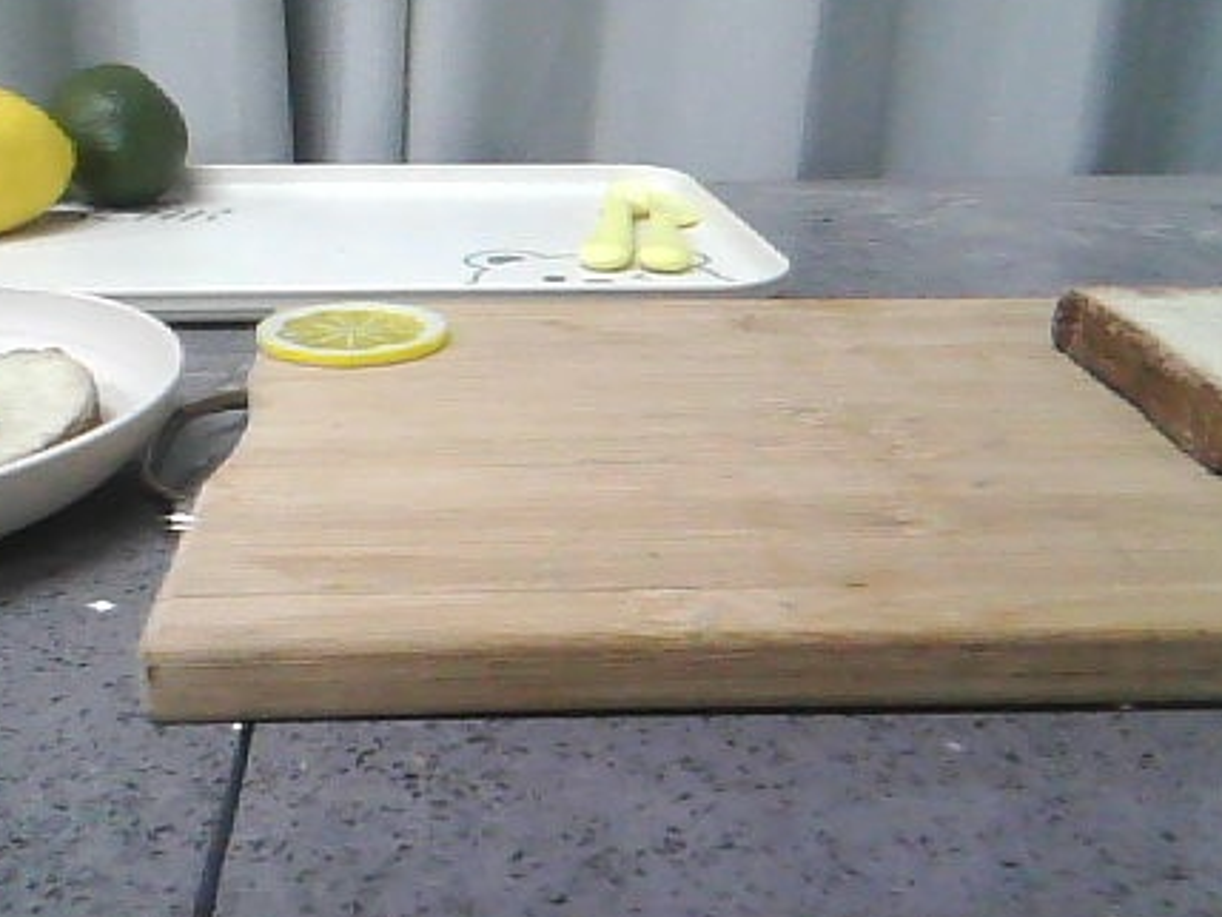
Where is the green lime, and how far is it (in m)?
(126, 126), 0.656 m
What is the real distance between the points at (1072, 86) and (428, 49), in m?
0.37
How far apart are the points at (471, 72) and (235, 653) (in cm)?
59.8
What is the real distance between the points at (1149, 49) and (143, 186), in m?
0.62
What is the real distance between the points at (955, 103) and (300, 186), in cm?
40.2
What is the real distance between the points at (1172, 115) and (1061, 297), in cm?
55.7
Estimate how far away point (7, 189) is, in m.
0.61
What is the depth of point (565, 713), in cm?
26.0
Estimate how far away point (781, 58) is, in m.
0.78
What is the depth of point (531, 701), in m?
0.26
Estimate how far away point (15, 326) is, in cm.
43.6
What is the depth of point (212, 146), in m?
0.78
